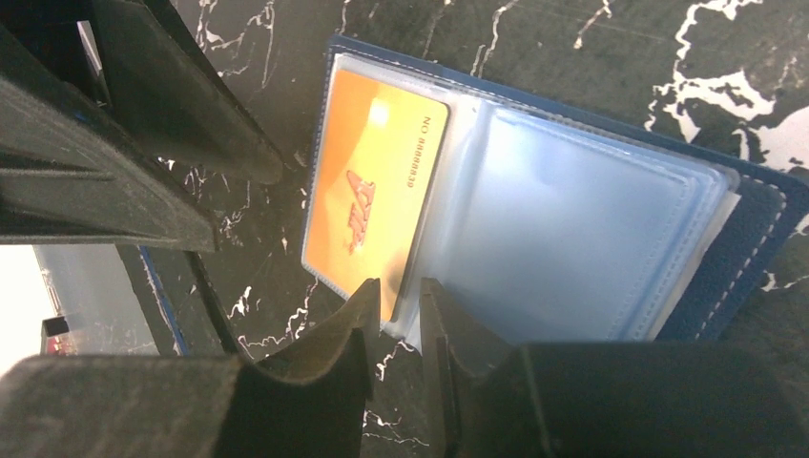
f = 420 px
Which way the orange-tan card moves to reach the card holder at (742, 199), left or right in the image: right.
the card holder at (742, 199) is the destination; in depth from the camera, the orange-tan card goes closer
the on-screen vertical direction for getting the card holder at (742, 199) to the orange-tan card is up
